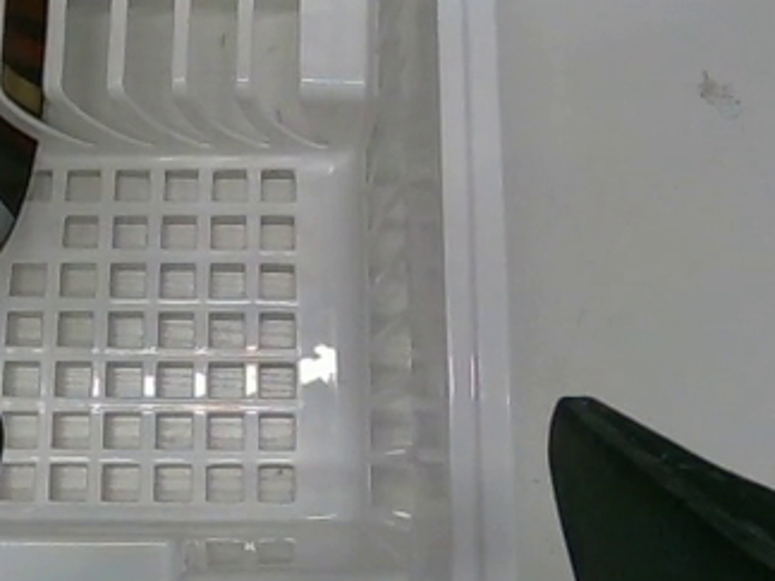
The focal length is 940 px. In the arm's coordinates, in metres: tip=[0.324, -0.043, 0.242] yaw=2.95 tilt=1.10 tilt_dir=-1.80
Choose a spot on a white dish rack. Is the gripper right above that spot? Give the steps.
White dish rack: at (154, 340)
Where the gripper would land: (257, 471)
Gap right in the picture ≈ -0.041 m
Gap up in the picture ≈ 0.050 m
Picture right, in the arm's axes = (cos(yaw), sin(yaw)) = (cos(2.95), sin(2.95)) = (-0.982, 0.190)
Picture up, in the arm's axes = (-sin(yaw), cos(yaw)) = (-0.190, -0.982)
Move = gap right * picture right + gap up * picture up = -0.041 * (-0.982, 0.190) + 0.050 * (-0.190, -0.982) = (0.031, -0.057) m
Target = tip + move = (0.324, -0.043) + (0.031, -0.057) = (0.355, -0.100) m
Distance to move = sqrt(0.031^2 + (-0.057)^2) = 0.065 m
Lined up (within 0.02 m)? 0.065 >= 0.02, so no
